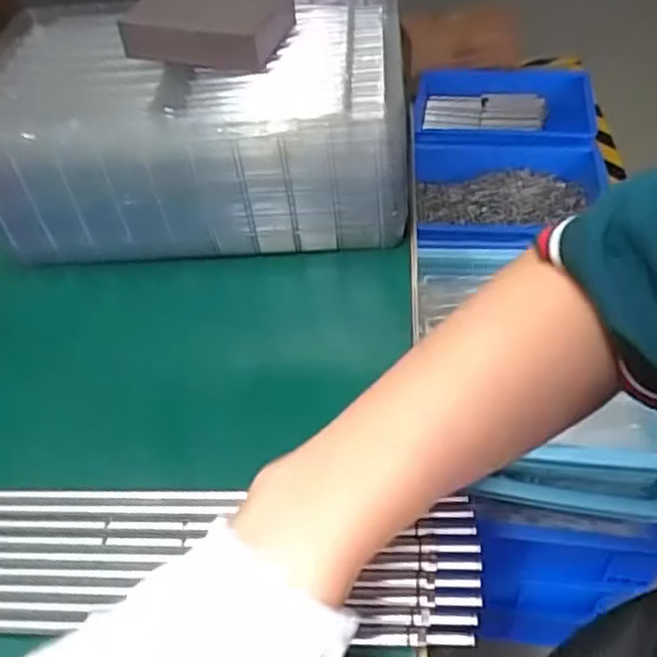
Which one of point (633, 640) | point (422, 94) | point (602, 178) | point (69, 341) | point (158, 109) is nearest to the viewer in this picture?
point (633, 640)

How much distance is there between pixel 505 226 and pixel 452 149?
0.914 ft

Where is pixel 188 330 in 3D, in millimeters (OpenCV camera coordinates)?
(-104, 2, 516)

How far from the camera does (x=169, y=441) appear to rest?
1.876 feet

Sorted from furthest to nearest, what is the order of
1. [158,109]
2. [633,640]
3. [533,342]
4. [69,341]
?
1. [69,341]
2. [158,109]
3. [633,640]
4. [533,342]

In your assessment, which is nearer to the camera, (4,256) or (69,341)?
(4,256)

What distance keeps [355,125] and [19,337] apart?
29.4 cm

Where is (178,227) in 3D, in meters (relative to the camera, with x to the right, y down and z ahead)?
(-0.098, -0.066, 0.455)

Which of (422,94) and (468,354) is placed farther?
(422,94)

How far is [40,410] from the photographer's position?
0.55 metres

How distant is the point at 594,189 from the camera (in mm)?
1520

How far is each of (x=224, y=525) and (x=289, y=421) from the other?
30.0 centimetres

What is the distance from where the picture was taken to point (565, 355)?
299 mm

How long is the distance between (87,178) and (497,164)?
1217mm

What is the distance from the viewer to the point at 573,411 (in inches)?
12.39

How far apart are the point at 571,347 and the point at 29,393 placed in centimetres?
41.3

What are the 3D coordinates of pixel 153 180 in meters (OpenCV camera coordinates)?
(-0.108, -0.092, 0.430)

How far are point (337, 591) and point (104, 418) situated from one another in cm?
36.4

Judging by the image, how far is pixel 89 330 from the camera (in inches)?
20.24

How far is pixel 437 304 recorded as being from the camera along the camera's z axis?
781 mm

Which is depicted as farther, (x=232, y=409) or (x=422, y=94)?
(x=422, y=94)

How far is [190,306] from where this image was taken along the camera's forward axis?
502mm

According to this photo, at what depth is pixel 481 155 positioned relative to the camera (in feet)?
4.92
